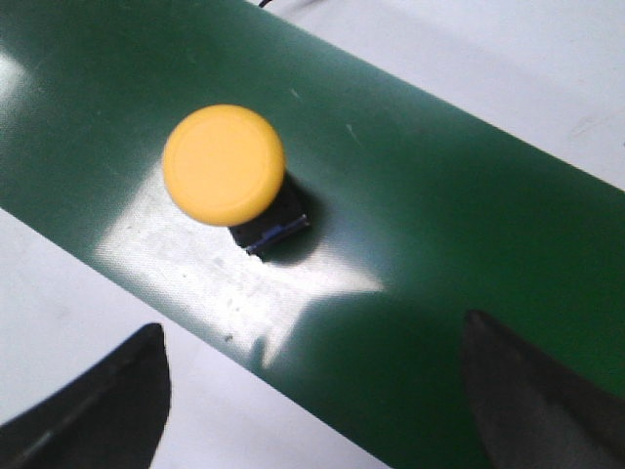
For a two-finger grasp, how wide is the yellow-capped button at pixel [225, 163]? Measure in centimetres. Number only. 3.9
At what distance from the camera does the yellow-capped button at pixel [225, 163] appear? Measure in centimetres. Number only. 15.0
